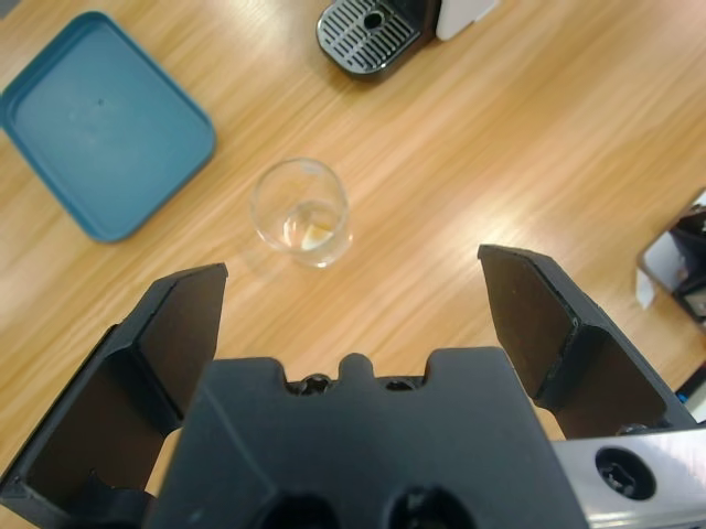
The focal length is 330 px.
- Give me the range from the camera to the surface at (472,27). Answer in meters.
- 0.323 meters
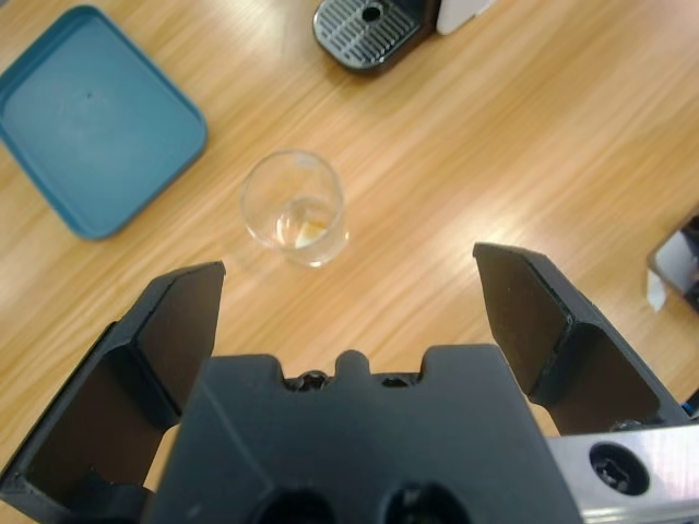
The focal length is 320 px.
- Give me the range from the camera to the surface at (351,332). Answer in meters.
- 0.290 meters
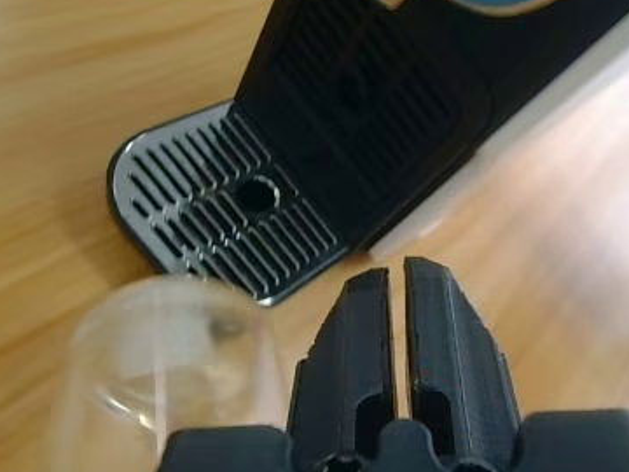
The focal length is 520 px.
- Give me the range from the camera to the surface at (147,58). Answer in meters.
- 0.268 meters
